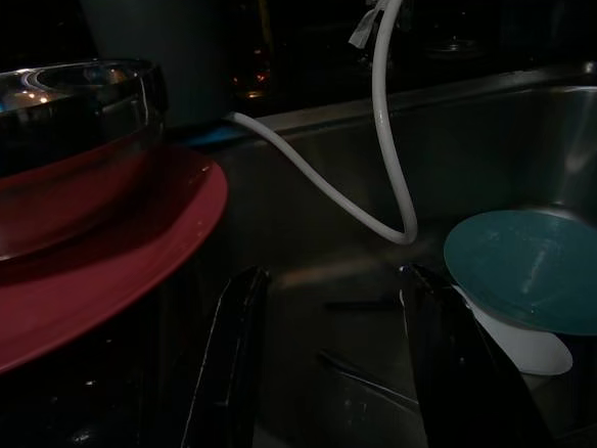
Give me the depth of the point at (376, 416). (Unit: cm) The depth of the point at (376, 416) is 36.0 cm.
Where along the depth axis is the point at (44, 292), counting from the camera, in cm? The depth of the point at (44, 292) is 17.4 cm.
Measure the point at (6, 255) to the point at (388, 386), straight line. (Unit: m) The distance from the point at (6, 255) to the point at (388, 386) is 0.323 m.
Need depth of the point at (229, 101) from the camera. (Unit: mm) In camera coordinates, the point at (229, 101) has a depth of 398 mm.
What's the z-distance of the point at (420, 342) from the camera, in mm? In camera coordinates, the point at (420, 342) has a depth of 93 mm.
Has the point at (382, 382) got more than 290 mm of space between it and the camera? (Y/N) Y
